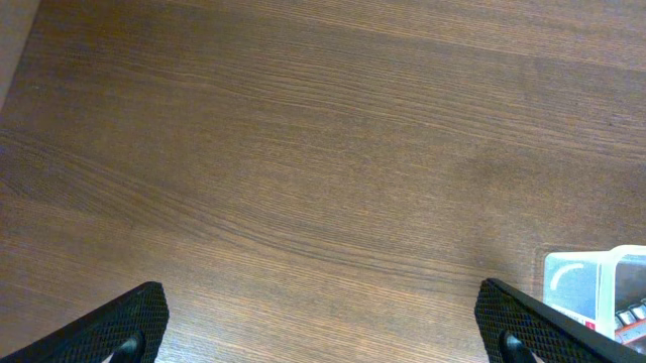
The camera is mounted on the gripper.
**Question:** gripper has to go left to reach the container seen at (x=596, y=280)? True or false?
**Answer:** False.

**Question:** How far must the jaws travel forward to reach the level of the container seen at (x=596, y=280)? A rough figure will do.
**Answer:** 18 cm.

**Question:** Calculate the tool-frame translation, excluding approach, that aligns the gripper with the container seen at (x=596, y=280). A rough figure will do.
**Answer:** Right: 27 cm; down: 16 cm.

